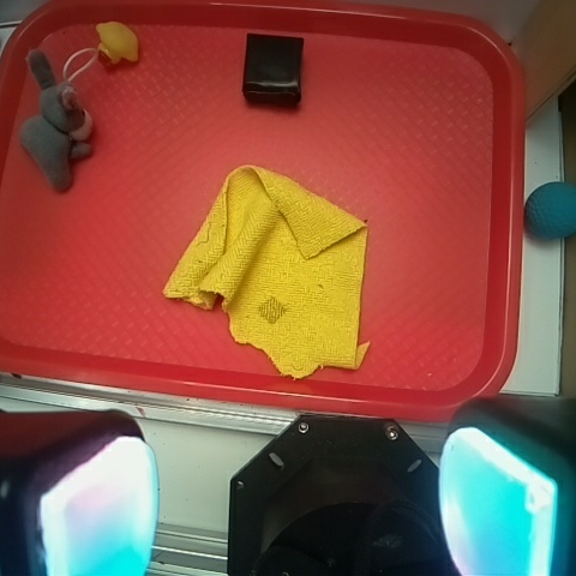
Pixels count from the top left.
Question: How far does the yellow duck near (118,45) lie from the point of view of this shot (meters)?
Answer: Its depth is about 0.300 m.

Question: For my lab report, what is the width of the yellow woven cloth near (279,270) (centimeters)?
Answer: Around 13.5 cm, I'd say.

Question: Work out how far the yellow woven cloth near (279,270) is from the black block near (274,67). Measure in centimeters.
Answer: My estimate is 15.2 cm.

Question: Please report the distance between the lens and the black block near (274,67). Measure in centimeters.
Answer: Close to 29.0 cm.

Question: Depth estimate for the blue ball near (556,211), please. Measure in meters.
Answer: 0.282 m from the camera.

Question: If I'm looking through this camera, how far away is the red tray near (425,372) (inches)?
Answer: About 11.5 in.

